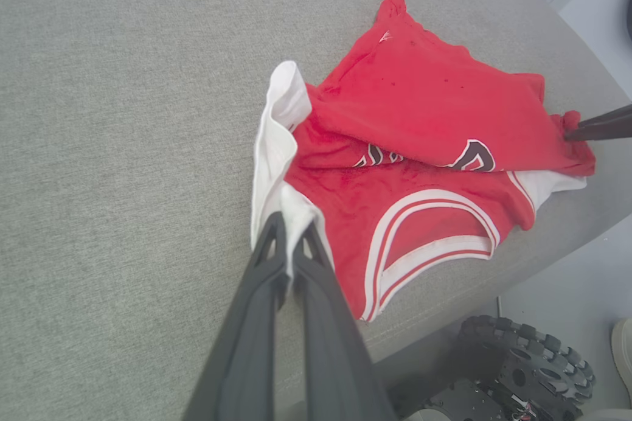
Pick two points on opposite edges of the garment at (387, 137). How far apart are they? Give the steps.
Physical size ≈ 22.7 cm
Endpoints: (335, 68), (476, 257)
Size in pixels = √((476 − 335)² + (257 − 68)²) = 236 px
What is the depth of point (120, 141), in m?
0.224
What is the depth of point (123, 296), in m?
0.193
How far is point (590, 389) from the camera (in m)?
0.433
